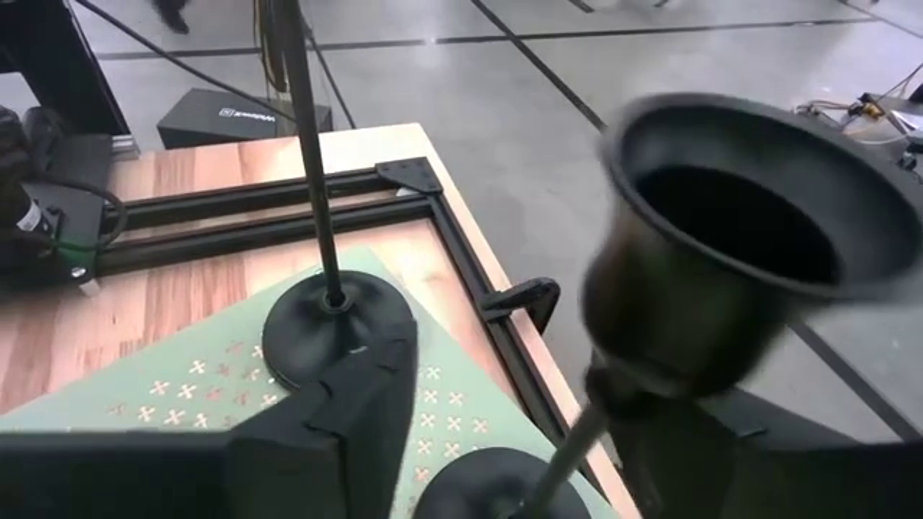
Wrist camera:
Ignoring sideways offset, the black stem located at (299,55) is ahead of the fingertips along the gripper's pointing direction by 36 mm.
To be in line with the black stem located at (299,55), the fingertips should slide 53 mm left.
In end-effector coordinates, the vertical delta from the gripper's pointing axis to the black stem located at (299,55) is 63 mm up.
